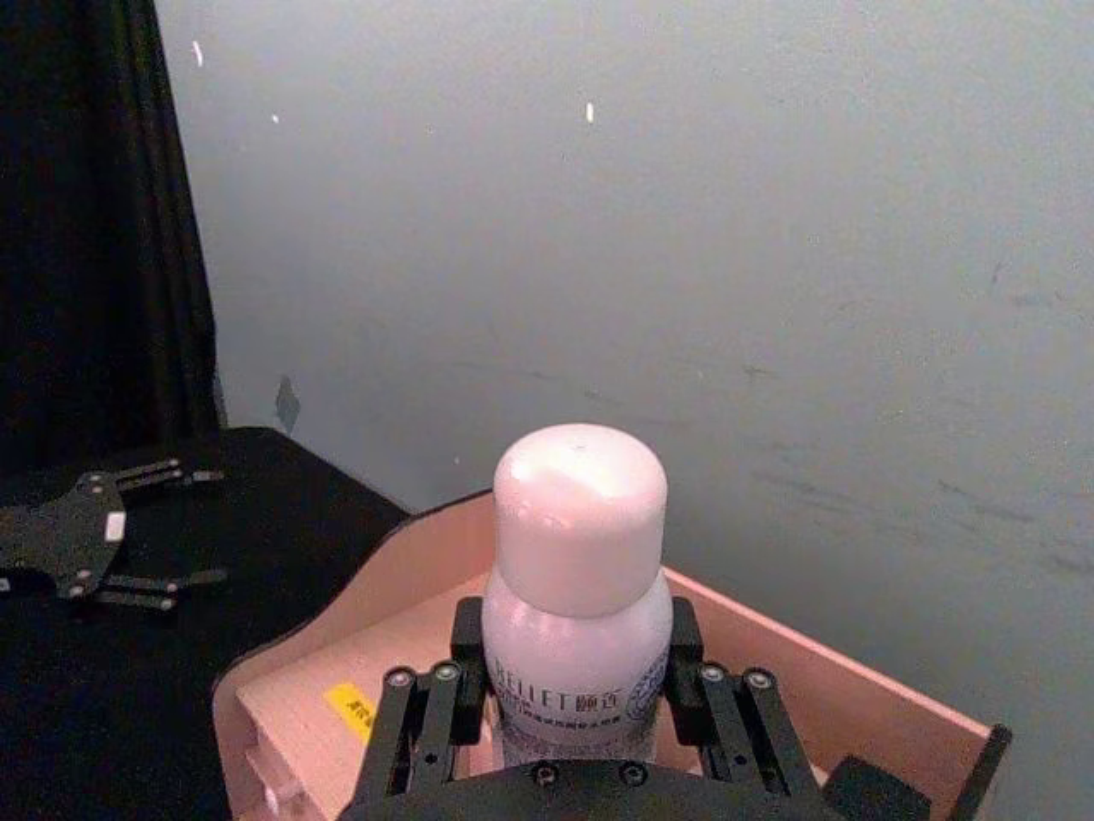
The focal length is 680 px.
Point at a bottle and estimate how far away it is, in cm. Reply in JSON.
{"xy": [575, 602], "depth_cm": 12.2}
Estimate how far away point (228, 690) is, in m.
0.32
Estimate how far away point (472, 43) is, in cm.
47.4
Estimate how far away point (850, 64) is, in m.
0.31
